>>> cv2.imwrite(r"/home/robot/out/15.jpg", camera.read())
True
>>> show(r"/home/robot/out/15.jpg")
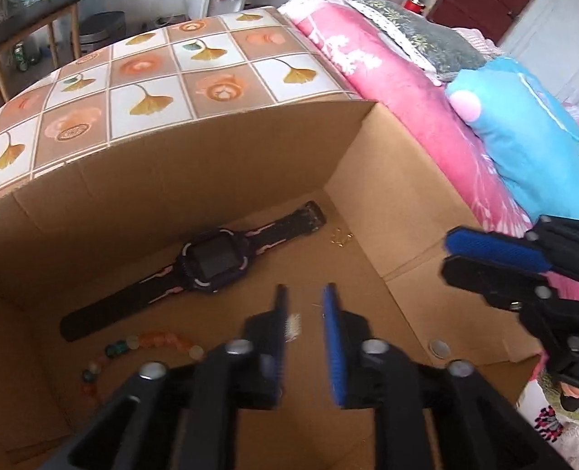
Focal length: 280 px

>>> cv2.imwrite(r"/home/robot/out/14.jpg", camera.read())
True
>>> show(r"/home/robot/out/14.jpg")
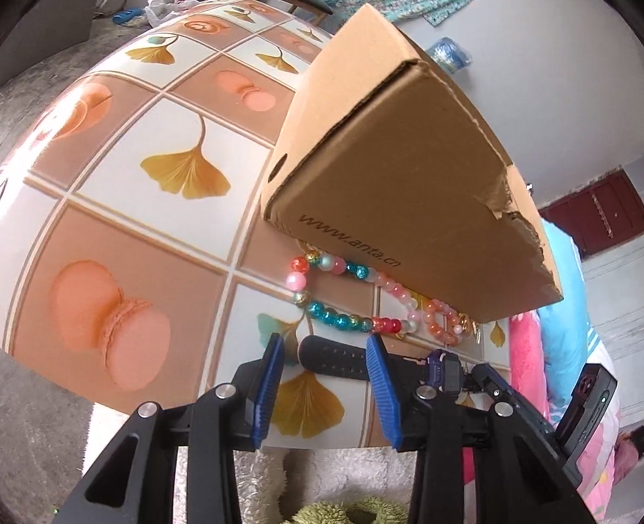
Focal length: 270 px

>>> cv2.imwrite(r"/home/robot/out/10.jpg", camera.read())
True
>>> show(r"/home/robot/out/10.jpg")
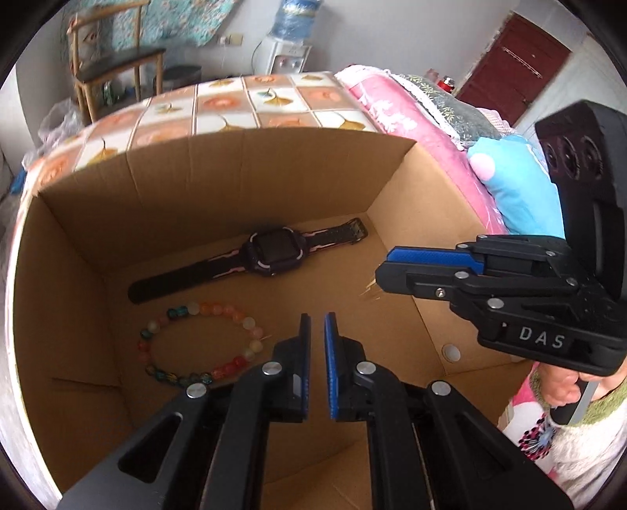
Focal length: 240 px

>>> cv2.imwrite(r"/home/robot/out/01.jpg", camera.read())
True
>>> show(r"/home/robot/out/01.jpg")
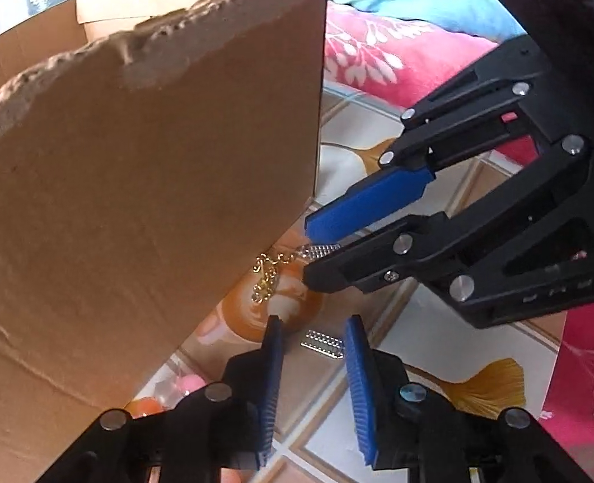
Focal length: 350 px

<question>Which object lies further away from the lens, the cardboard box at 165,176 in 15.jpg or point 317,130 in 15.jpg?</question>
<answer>point 317,130 in 15.jpg</answer>
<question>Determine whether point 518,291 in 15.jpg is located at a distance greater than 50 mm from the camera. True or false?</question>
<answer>True</answer>
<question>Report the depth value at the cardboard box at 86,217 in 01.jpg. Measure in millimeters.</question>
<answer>65</answer>
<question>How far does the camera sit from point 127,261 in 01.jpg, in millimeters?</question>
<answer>82</answer>
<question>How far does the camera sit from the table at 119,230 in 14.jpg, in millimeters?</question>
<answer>99</answer>
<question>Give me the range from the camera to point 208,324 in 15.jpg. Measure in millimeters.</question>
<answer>182</answer>
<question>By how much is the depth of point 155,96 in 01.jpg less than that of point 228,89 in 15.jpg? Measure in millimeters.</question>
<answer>231</answer>
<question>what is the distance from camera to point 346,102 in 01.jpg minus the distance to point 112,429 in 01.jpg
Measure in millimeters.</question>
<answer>161</answer>
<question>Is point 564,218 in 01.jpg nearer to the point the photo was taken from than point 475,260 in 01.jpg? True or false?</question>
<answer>True</answer>
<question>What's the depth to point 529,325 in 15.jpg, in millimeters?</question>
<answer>78</answer>
